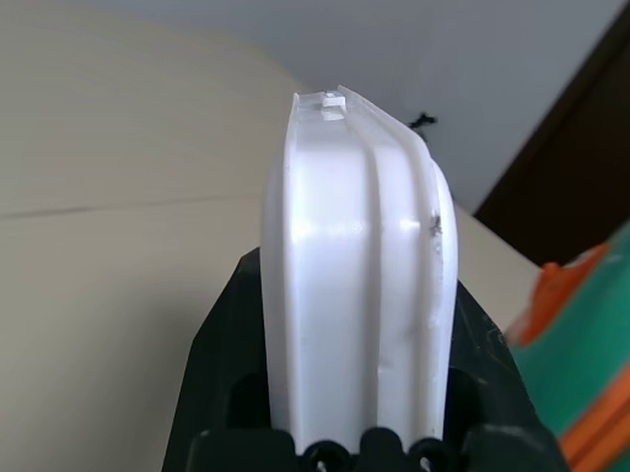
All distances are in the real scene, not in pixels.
The vector from the point at (376, 320) to the point at (276, 456) has a length of 0.022 m.
The point at (224, 399) sits 0.070 m from the camera.
The estimated depth of the point at (391, 232) from the camera is 0.066 m.
Measured point to point, the point at (224, 399) and the point at (391, 232) are 0.034 m apart.
The camera depth at the point at (435, 247) is 0.066 m.
A string stretched from the point at (392, 400) to the point at (259, 358) would measure 0.022 m.
The camera is separated from the point at (392, 400) by 0.070 m.
